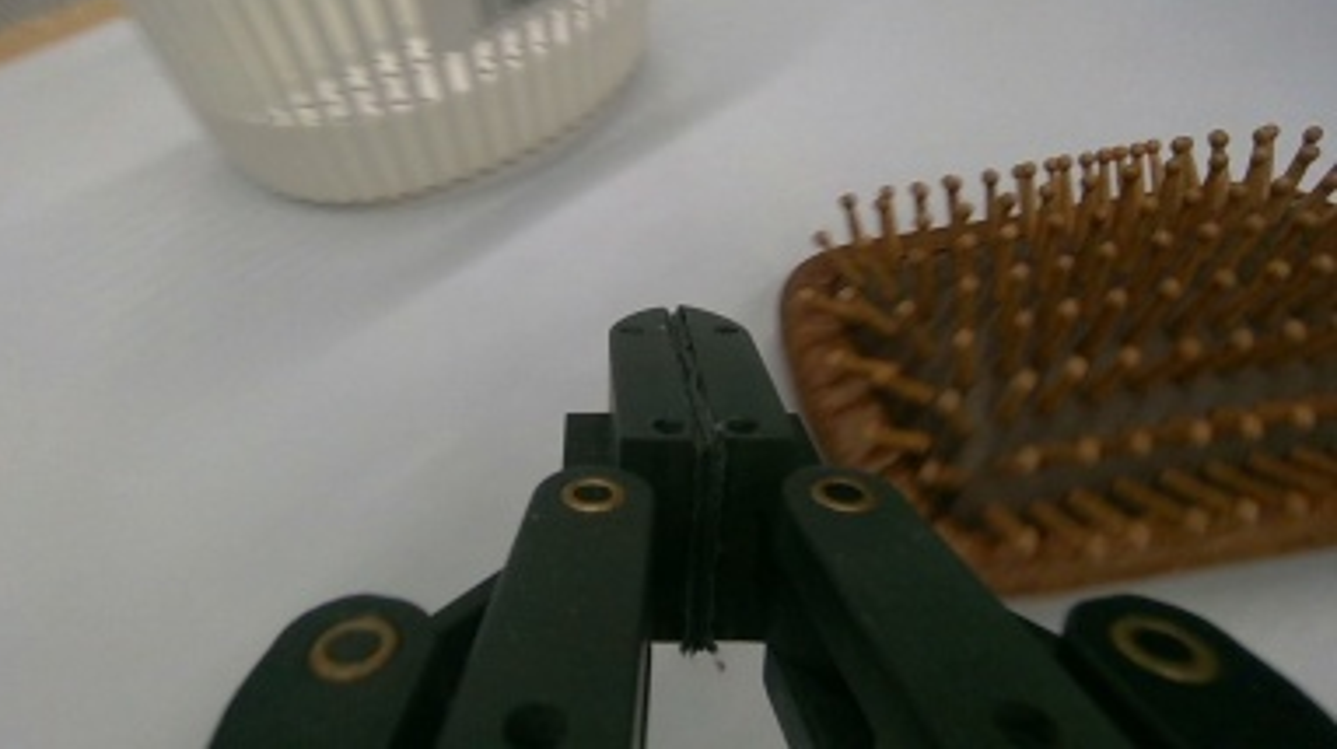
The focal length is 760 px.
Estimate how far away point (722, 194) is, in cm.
21.1
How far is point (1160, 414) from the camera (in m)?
0.133
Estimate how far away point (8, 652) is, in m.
0.146
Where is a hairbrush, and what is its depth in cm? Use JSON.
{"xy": [1079, 383], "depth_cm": 13.4}
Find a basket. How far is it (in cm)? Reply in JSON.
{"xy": [379, 50], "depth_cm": 18.2}
